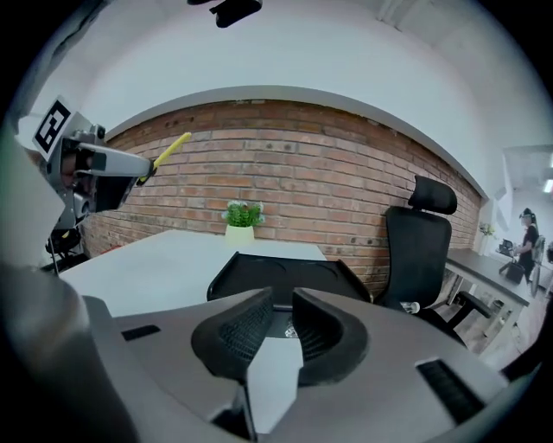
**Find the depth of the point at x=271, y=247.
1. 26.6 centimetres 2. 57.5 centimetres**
2

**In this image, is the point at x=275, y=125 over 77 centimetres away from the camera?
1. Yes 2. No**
2

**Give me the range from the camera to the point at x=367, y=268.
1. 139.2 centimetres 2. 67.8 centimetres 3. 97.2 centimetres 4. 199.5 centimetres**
2

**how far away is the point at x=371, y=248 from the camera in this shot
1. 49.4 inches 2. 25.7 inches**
2

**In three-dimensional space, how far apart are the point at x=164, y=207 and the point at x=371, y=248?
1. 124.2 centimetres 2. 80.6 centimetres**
1

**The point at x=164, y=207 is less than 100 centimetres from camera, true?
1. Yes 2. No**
1

